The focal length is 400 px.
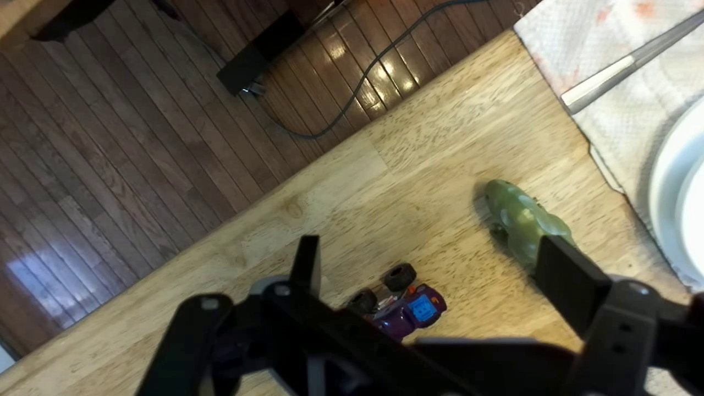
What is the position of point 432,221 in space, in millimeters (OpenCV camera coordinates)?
(66, 18, 345)

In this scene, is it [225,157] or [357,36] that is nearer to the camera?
[357,36]

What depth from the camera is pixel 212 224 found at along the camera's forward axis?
1295 millimetres

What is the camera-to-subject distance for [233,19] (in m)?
1.159

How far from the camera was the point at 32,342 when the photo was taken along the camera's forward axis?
139.8 cm

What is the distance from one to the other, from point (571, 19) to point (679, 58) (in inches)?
3.49

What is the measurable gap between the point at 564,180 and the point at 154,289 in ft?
1.203

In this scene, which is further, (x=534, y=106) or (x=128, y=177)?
(x=128, y=177)

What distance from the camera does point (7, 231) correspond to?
1.317 meters

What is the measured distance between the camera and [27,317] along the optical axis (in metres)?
1.382

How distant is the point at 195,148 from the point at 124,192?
0.278 metres

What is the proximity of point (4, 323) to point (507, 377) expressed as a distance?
1838mm

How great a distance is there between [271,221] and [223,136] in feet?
3.184

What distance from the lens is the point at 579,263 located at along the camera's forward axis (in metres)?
0.131

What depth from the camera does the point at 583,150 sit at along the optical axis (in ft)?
1.076

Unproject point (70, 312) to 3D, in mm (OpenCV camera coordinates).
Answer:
(-970, 379, 1376)

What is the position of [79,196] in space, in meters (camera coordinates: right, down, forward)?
(-0.878, -0.016, 1.287)

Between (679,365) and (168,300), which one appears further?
(168,300)

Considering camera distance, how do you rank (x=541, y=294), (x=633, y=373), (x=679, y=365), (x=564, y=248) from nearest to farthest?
(x=633, y=373), (x=679, y=365), (x=564, y=248), (x=541, y=294)

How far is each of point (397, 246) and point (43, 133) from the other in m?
1.358

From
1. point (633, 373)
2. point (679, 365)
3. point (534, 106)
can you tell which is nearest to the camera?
point (633, 373)

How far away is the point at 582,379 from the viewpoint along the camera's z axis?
0.073 metres

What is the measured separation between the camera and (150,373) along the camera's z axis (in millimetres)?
84
